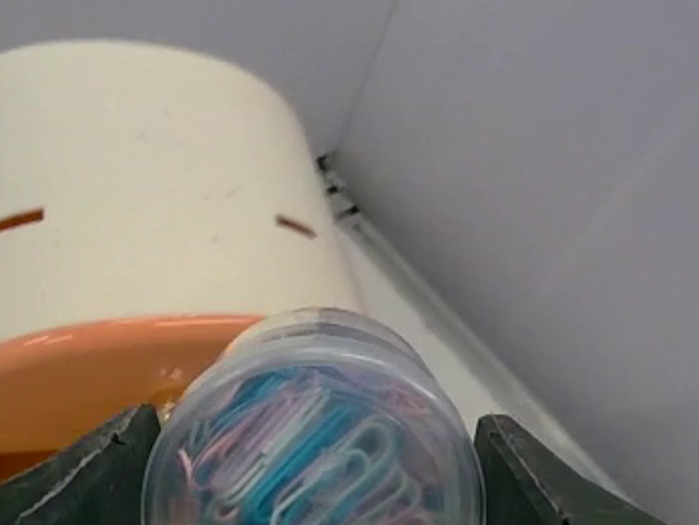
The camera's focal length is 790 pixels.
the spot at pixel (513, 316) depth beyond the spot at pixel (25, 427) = 0.388 m
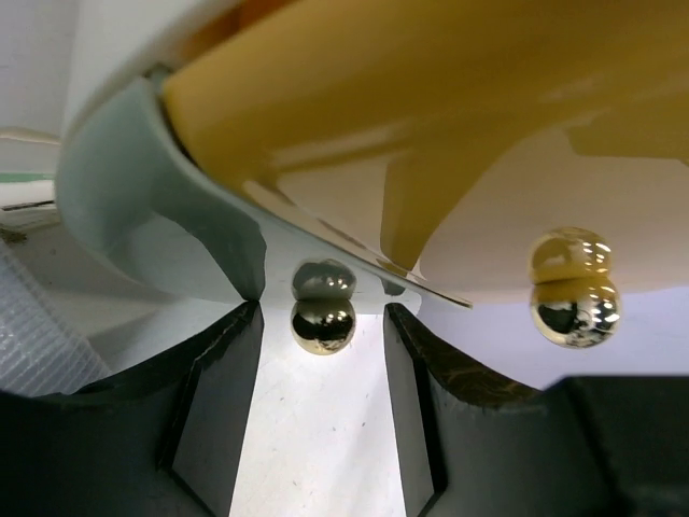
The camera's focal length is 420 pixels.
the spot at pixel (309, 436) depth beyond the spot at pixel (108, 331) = 0.109 m
